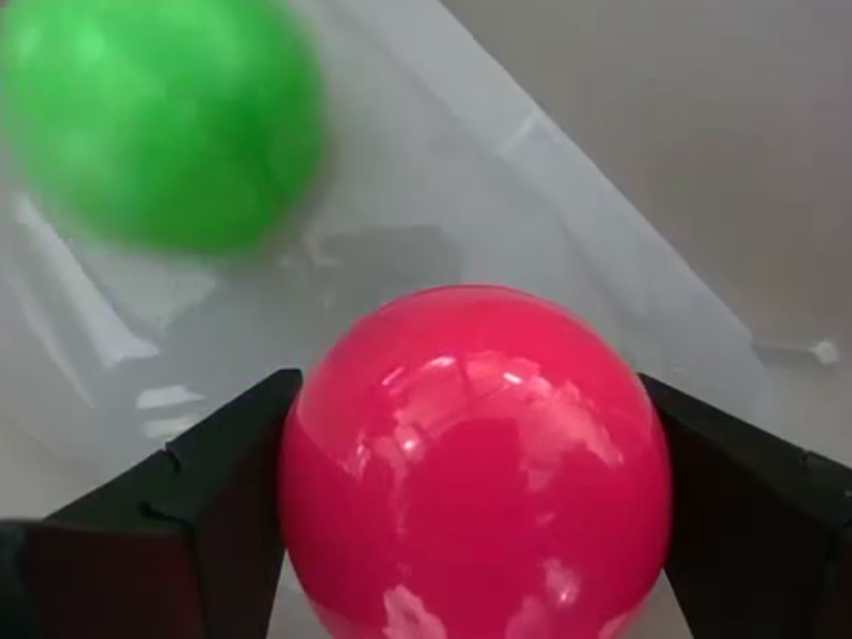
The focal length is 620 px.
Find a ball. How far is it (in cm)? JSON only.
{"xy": [477, 487], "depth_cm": 6.8}
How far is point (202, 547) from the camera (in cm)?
6.3
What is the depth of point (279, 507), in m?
0.083
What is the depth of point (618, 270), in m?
0.130
